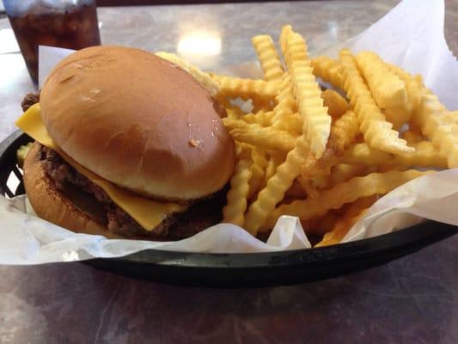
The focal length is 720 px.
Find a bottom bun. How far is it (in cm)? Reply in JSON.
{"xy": [98, 208], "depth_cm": 37.7}
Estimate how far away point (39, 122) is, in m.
0.387
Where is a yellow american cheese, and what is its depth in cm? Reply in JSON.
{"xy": [115, 193], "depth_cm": 36.2}
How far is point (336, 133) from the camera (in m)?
0.366
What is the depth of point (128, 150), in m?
0.354
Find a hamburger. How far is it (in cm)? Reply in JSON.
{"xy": [125, 147], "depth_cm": 35.5}
